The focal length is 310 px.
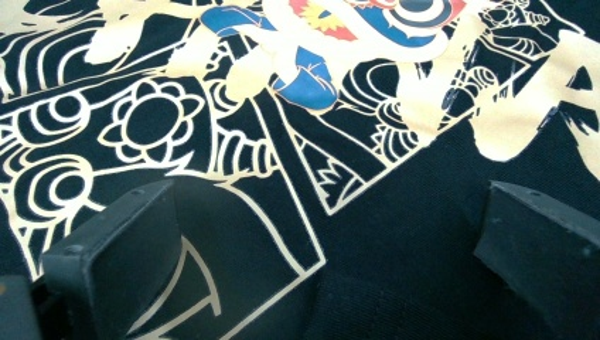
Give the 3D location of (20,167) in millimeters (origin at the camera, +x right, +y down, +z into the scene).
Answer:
(-84, -1, 92)

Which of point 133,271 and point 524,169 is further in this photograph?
point 524,169

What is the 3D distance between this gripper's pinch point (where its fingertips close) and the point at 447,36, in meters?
0.077

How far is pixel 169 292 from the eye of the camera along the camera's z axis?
0.080 m

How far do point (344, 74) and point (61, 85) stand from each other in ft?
0.331

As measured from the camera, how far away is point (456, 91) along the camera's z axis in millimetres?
107

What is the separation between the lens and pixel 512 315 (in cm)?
7.0

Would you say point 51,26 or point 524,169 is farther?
point 51,26

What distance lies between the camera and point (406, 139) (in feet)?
0.321

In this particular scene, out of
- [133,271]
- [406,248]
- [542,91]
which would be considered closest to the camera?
[133,271]

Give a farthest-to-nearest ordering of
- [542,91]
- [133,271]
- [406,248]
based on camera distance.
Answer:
1. [542,91]
2. [406,248]
3. [133,271]

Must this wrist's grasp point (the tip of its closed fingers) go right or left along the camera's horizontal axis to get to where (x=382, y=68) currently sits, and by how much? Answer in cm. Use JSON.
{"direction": "right", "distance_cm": 2.2}

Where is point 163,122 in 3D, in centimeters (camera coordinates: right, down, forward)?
(-4.5, -1.5, 10.1)

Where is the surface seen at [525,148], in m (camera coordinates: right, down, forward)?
(0.072, -0.007, 0.097)

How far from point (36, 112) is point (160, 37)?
5.0 centimetres

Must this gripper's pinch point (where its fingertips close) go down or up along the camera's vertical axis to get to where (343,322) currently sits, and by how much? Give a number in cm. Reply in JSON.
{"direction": "down", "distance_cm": 3.0}

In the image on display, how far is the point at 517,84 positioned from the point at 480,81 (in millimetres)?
13

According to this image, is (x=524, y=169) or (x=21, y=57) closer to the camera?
(x=524, y=169)

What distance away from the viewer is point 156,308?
7.8cm

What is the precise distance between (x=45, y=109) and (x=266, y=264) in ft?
0.300

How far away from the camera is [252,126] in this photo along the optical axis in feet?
0.329

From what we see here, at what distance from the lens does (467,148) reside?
0.097 meters

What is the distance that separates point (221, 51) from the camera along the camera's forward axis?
0.116m

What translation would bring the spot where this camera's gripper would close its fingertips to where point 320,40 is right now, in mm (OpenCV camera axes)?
(-1, -57, 6)

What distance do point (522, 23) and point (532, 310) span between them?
0.360ft

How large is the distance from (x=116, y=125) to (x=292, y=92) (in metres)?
0.059

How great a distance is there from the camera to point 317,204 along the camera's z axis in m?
0.089
